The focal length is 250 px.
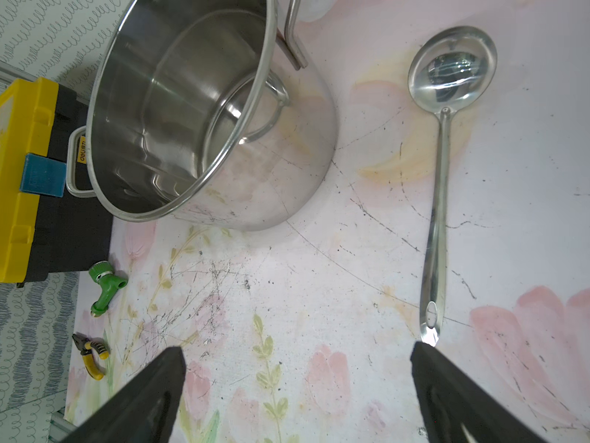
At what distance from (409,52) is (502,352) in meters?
0.306

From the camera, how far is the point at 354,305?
285 mm

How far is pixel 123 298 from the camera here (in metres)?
0.507

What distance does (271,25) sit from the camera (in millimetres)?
171

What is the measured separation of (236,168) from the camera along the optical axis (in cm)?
19.9

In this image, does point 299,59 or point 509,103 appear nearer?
point 299,59

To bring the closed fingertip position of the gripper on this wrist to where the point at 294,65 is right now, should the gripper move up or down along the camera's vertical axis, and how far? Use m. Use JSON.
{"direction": "up", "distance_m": 0.177}

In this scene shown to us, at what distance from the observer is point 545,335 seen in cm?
20.8

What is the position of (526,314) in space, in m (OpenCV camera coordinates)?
(0.200, 0.075, 0.215)

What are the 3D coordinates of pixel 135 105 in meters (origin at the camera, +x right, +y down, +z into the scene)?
(-0.216, -0.146, 0.331)

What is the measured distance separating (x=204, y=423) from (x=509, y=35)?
57.8 cm

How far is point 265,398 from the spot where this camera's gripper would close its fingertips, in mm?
281

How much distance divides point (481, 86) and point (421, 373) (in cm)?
26.1

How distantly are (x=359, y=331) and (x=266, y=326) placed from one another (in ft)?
0.407

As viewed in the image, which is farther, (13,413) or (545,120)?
(13,413)

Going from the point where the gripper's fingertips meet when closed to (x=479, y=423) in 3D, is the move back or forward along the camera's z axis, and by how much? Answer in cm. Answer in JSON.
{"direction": "back", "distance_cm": 3.3}

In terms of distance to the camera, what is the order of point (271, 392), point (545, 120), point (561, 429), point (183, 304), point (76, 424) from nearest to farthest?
point (561, 429)
point (545, 120)
point (271, 392)
point (183, 304)
point (76, 424)

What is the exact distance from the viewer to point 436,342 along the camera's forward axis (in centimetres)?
24.4

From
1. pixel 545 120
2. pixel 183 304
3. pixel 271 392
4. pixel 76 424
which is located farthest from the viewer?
pixel 76 424

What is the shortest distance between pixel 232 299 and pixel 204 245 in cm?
10.1

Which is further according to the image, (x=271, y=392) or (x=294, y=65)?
(x=271, y=392)

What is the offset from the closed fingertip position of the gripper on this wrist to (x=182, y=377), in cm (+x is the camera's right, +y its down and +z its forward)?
(-4.5, 0.8, 0.2)

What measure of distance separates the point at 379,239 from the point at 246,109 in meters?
0.193

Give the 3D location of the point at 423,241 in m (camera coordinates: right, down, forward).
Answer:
(0.135, 0.019, 0.259)

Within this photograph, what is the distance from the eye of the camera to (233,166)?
0.642ft

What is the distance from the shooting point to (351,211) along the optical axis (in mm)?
301

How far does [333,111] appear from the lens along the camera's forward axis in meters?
0.313
